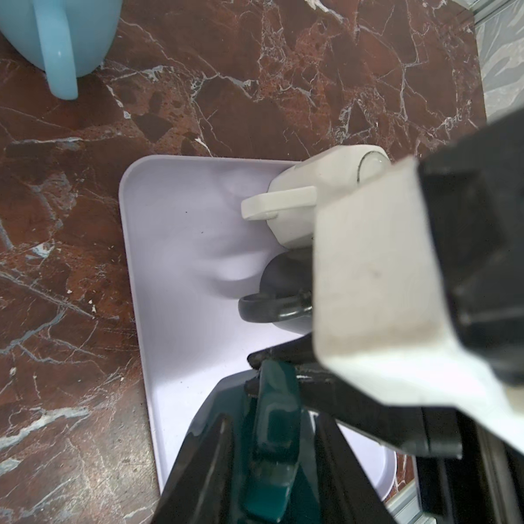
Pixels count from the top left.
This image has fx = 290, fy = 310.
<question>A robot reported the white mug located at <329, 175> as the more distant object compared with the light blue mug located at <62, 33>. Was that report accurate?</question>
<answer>yes</answer>
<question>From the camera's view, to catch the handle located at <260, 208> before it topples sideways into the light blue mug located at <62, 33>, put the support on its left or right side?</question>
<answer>left</answer>
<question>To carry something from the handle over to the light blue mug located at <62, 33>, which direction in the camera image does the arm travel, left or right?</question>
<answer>left</answer>
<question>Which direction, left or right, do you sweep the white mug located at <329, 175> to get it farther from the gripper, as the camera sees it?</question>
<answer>right</answer>
